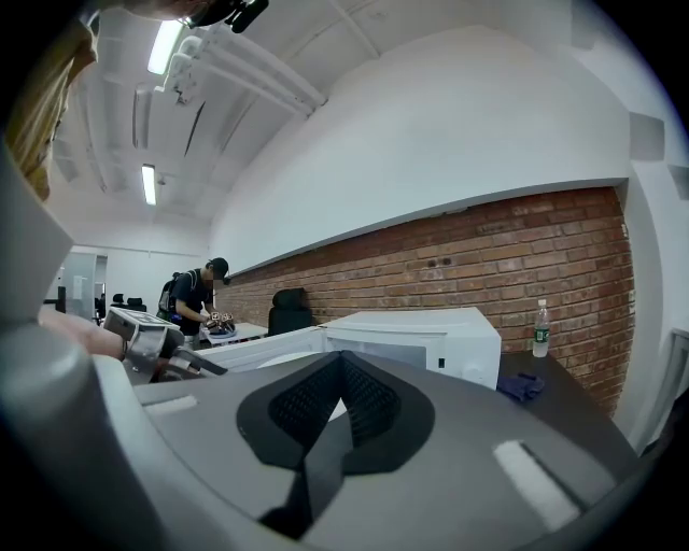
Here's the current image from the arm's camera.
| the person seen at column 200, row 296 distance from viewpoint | 127.7 centimetres |
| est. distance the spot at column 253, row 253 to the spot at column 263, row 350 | 157.8 centimetres |
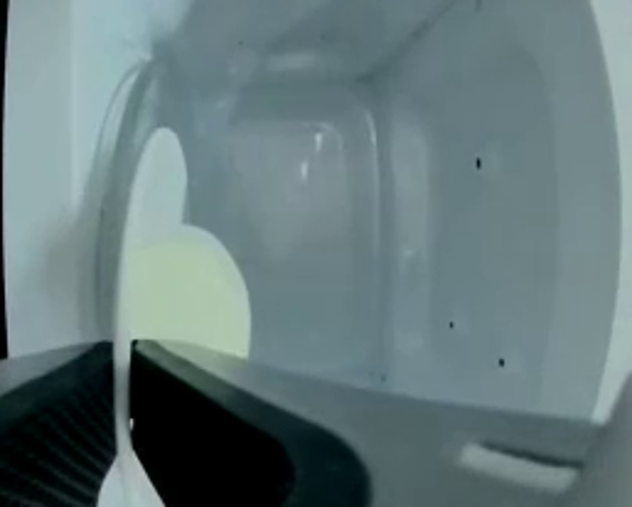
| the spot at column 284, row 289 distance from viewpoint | 38.3 centimetres |
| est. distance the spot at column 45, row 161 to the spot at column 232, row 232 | 26.9 centimetres |
